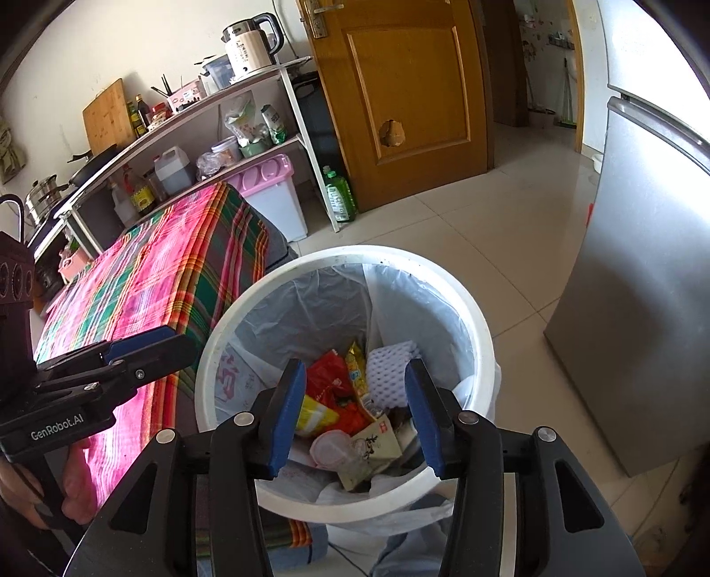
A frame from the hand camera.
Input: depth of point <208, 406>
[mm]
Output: ~186 millimeters
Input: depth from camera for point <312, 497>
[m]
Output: ~0.149 meters
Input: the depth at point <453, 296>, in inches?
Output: ~8.1 inches
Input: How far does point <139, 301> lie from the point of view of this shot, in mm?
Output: ~241 millimeters
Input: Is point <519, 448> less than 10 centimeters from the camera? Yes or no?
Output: Yes
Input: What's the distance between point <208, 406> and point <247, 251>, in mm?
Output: ~310 millimeters
